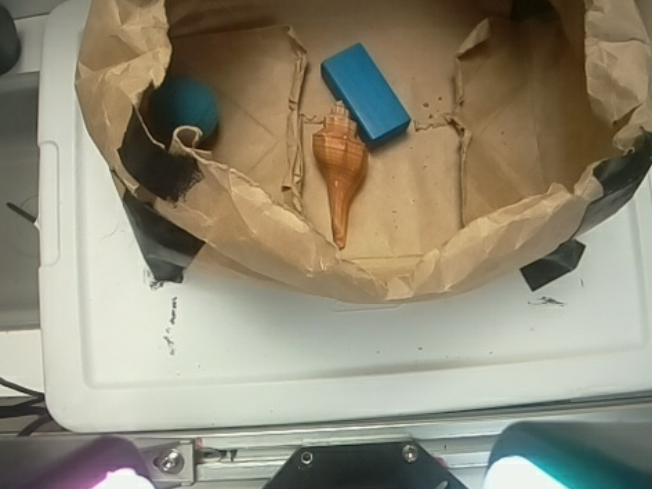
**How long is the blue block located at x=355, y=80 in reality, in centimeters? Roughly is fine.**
6 cm

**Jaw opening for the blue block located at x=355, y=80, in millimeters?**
29 mm

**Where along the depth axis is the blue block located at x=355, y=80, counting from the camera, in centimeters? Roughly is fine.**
28 cm

